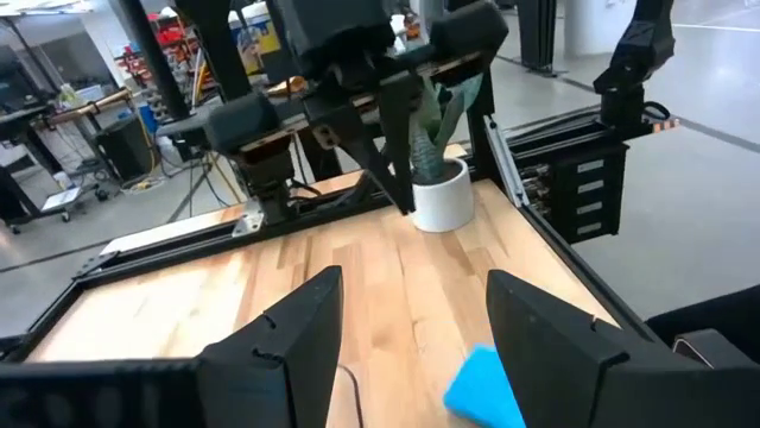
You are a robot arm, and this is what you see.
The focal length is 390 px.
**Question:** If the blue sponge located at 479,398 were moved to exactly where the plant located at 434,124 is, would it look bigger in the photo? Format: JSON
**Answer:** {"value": "no"}

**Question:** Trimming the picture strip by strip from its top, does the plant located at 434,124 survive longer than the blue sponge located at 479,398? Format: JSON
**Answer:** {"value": "no"}

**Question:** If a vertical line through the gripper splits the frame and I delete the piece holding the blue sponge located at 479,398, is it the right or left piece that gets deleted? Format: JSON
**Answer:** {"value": "right"}

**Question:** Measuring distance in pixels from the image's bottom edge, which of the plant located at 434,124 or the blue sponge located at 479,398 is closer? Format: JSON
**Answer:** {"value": "the blue sponge"}

